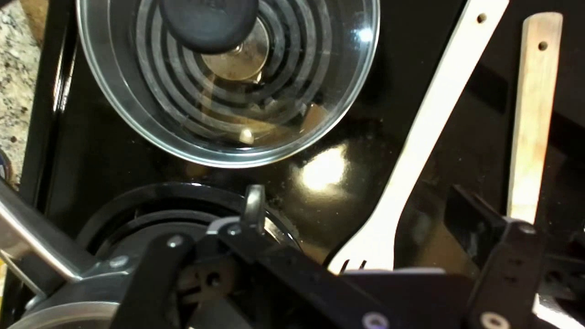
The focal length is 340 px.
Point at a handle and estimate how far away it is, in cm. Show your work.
Location: (543, 24)
Edges: (515, 115), (550, 118)
Size in the image = sqrt((550 - 515)^2 + (118 - 115)^2) = 35 px
Real size ≈ 2.6 cm
Depth = focal length * real size / size in the image = 340 * 2.6 / 35 = 25.3 cm
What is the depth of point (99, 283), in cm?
19.5
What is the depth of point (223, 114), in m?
0.265
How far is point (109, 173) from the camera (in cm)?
29.3
